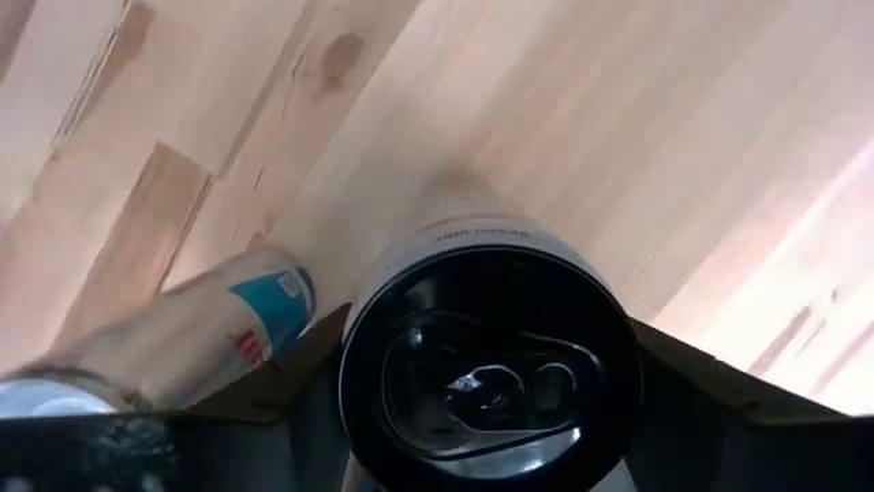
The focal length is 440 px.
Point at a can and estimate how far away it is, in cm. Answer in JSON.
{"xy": [489, 384], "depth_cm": 8.0}
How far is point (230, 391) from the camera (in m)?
0.063
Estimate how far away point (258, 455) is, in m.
0.053
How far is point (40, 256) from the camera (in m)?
0.275
